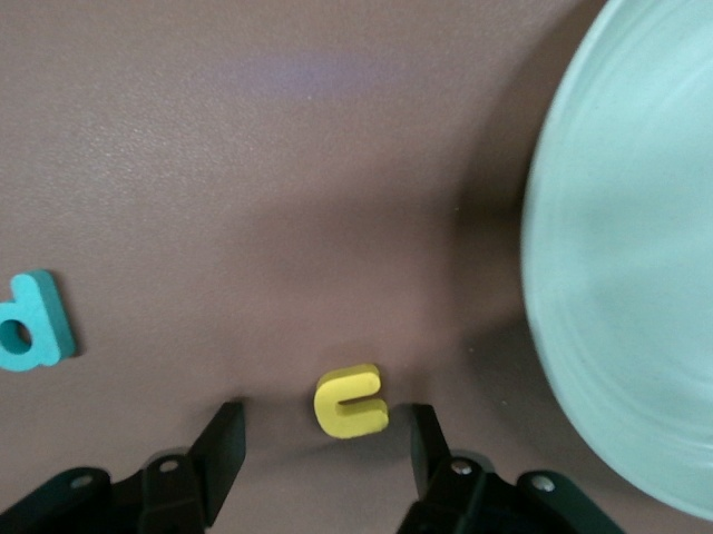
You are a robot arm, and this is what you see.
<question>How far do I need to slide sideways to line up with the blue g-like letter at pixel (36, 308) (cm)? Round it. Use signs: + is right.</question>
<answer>-9</answer>
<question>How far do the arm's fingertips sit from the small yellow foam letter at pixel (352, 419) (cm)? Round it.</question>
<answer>2</answer>
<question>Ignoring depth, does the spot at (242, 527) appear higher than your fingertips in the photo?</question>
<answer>no</answer>
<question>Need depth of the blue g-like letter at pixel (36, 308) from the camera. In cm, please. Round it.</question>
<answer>14</answer>
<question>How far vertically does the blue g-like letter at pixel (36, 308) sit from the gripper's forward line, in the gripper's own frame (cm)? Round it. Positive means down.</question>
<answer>-5</answer>
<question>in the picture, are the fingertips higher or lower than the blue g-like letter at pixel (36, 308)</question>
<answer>lower</answer>
